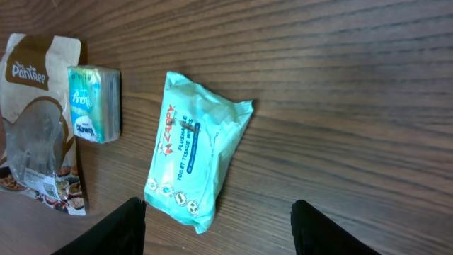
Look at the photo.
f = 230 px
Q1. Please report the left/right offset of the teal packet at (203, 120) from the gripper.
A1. The TCP must translate sideways to align with the teal packet at (203, 120), by 0.016 meters to the left.

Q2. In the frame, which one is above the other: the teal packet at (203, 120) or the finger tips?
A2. In the frame, the teal packet at (203, 120) is above the finger tips.

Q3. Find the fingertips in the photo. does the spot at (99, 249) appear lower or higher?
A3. In the photo, the spot at (99, 249) appears lower than the fingertips.

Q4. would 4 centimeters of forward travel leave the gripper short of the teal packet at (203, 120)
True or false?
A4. true

